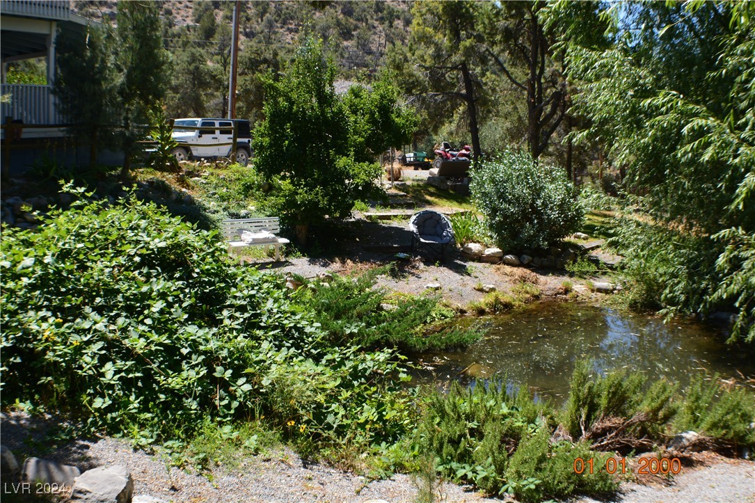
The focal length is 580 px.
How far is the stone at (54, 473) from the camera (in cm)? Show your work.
Endpoints: (21, 469), (80, 474)
True span ~ 36.1 cm
Span in pixels = sqrt((80 - 21)**2 + (474 - 469)**2) = 59 px
Depth = focal length * true span / span in pixels = 580 * 36.1 / 59 = 354.9 cm
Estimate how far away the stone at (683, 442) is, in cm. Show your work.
Endpoints: (669, 451), (692, 430)
True span ~ 29.4 cm
Span in pixels = sqrt((692 - 669)**2 + (451 - 430)**2) = 31 px
Depth = focal length * true span / span in pixels = 580 * 29.4 / 31 = 550.1 cm
